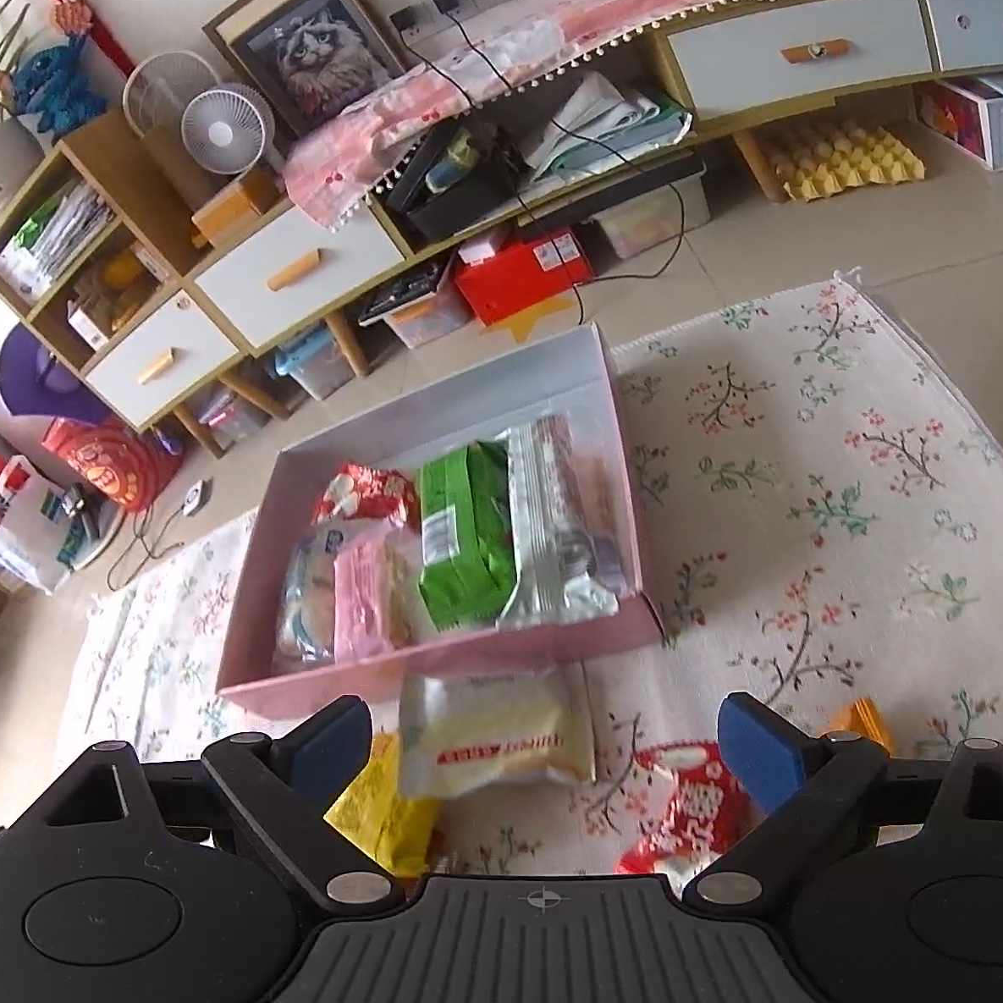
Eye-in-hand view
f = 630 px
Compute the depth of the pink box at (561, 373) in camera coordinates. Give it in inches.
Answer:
15.3 in
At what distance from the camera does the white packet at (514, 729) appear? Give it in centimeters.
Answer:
26.8 cm
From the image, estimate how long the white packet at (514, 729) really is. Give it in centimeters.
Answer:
8.4 cm
